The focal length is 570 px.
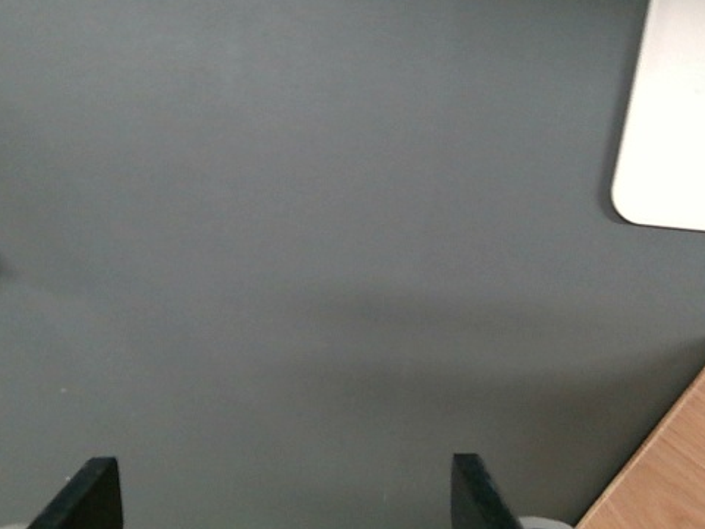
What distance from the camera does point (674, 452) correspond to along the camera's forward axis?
2.006ft

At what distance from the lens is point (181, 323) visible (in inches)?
24.03

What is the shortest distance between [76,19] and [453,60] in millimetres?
368

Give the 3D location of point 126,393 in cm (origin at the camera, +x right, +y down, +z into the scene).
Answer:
(-25.5, 14.6, 62.5)

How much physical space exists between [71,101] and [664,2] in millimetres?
584

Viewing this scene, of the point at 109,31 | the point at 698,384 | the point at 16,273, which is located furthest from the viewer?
the point at 698,384

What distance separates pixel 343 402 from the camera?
638 mm

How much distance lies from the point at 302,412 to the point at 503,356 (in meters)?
0.233

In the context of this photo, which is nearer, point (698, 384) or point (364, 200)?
point (364, 200)

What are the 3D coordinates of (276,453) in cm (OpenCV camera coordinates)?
(-8.9, 21.9, 64.9)

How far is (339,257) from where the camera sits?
60.3cm

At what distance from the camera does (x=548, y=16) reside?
0.561 metres

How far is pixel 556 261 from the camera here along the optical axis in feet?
2.014

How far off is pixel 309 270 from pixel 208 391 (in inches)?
7.14

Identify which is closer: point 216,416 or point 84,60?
point 84,60

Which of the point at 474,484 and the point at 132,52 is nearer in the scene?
the point at 474,484

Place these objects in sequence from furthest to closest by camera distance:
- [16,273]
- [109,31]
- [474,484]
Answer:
[16,273], [109,31], [474,484]

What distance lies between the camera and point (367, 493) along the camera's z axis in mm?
665

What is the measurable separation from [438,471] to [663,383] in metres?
0.270

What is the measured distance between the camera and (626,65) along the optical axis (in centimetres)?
57.4

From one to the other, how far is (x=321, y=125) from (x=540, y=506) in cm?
50.8

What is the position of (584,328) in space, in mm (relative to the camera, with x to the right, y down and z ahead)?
(252, 71, 632)

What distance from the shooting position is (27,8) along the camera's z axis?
53.6 centimetres
